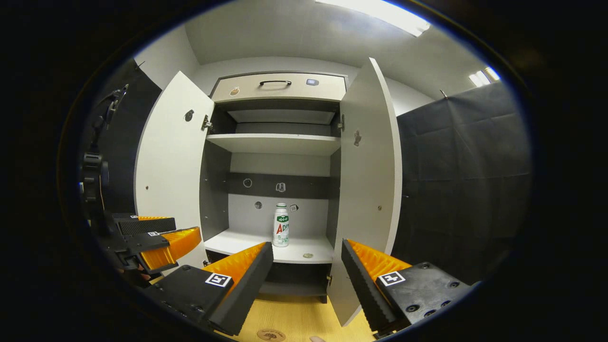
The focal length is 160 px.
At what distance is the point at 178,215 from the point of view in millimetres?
310

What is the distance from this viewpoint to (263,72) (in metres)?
0.47

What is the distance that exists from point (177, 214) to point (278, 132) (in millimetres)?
601

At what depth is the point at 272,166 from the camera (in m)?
0.70

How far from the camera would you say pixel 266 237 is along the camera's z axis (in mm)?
610

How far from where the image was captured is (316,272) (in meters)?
0.61

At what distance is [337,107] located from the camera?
51.8 centimetres

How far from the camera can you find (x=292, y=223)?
2.208 ft

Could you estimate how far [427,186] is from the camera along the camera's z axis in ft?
2.56

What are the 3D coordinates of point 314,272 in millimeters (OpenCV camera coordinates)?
(48, 553, 610)

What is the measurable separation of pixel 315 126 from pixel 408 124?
0.91 m

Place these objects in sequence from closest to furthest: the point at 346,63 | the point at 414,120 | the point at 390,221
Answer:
the point at 390,221 < the point at 414,120 < the point at 346,63

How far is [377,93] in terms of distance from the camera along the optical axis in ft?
0.71

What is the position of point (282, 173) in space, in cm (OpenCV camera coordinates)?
(-10.2, -0.6, 69.4)

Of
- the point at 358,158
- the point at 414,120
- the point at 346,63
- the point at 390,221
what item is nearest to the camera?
the point at 390,221

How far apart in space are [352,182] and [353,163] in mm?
53

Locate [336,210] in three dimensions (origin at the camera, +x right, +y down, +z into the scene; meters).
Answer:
(0.115, 0.149, 0.535)

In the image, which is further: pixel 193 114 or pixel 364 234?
pixel 193 114

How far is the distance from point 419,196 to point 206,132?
4.167 feet

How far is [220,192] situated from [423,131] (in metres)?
1.38

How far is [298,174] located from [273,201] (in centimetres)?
18.0

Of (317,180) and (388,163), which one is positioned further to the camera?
(317,180)
